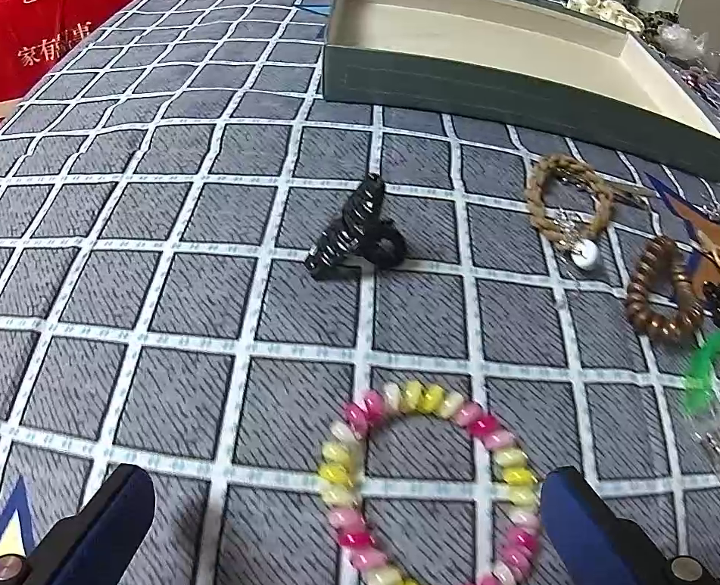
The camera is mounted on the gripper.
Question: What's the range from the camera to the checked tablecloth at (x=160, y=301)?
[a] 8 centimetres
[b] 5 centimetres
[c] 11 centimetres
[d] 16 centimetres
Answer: d

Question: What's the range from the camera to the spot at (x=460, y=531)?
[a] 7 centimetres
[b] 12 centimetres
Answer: b

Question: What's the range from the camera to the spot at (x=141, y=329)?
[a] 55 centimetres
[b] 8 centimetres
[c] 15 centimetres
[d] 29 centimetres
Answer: c

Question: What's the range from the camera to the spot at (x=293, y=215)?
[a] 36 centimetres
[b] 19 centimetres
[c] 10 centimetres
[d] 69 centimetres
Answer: b

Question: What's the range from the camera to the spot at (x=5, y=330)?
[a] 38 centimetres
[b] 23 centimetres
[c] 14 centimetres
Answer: c

